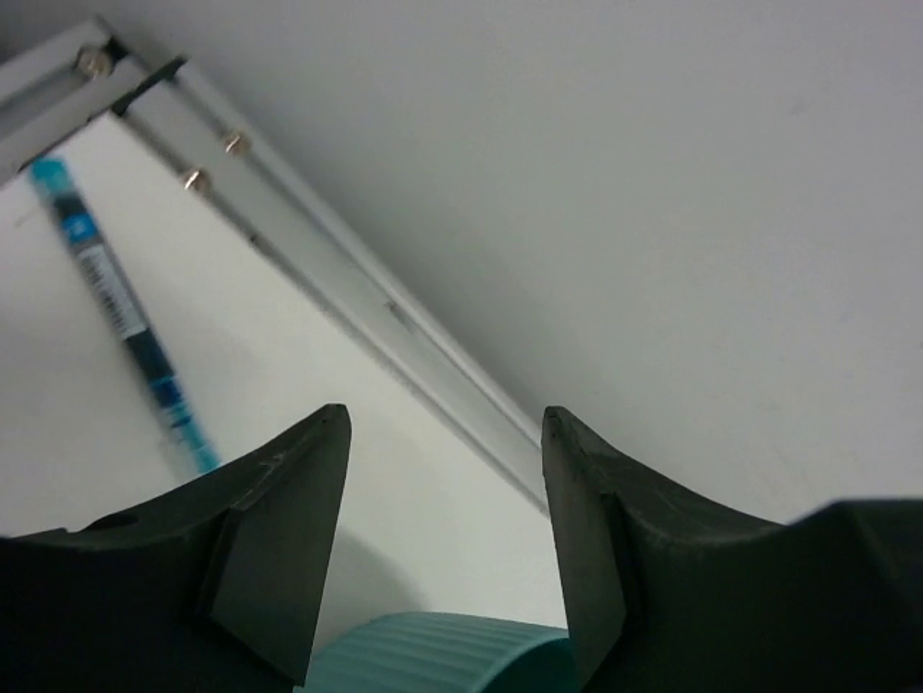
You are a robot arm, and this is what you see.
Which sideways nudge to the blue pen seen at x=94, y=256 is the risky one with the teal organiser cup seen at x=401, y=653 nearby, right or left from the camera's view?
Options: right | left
right
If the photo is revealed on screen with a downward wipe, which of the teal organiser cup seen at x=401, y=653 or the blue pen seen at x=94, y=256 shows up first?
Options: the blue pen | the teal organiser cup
the blue pen
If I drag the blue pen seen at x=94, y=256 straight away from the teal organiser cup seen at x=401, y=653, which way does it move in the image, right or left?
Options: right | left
left
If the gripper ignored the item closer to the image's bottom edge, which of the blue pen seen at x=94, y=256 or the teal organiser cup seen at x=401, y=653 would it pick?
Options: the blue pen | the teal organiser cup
the blue pen
